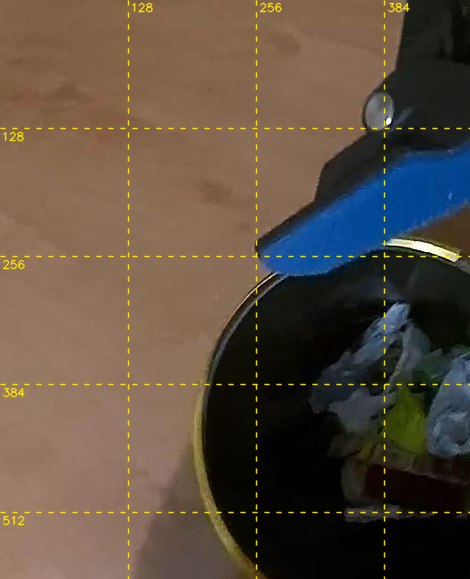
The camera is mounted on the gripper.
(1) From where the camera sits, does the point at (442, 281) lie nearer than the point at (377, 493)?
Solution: yep
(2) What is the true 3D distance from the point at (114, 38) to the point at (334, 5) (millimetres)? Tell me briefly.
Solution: Around 317 mm.
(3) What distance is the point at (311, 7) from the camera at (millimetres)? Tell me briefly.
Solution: Close to 650 mm.
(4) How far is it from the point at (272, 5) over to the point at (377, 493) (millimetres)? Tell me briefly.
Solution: roughly 598 mm
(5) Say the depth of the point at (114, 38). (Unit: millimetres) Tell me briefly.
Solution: That's 757 mm.
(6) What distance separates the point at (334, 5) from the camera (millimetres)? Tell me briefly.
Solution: 639 mm or so.
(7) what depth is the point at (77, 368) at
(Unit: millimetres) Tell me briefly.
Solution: I'd estimate 713 mm.
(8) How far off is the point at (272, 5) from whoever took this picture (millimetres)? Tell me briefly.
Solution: Maybe 670 mm.
